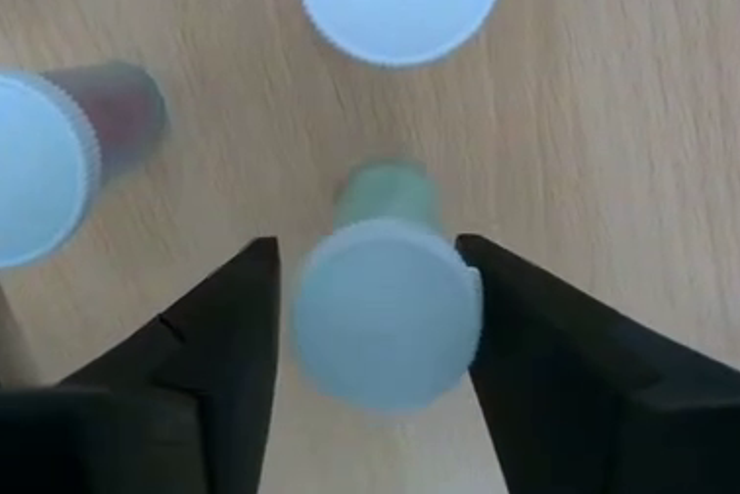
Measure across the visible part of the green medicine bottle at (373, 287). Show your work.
Physical span ≈ 2.5 cm
Opposite edges: (298, 287), (480, 287)
Span in pixels = 480 − 298 = 182 px
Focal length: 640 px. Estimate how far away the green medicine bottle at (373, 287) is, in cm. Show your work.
Distance = focal length × physical span ÷ span in pixels = 640 × 2.5 ÷ 182 = 8.8 cm
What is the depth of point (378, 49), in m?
0.078
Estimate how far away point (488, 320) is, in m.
0.089
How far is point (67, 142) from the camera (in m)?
0.078
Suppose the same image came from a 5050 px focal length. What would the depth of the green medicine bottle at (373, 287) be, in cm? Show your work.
Distance = focal length × physical span ÷ span in pixels = 5050 × 2.5 ÷ 182 = 69.4 cm
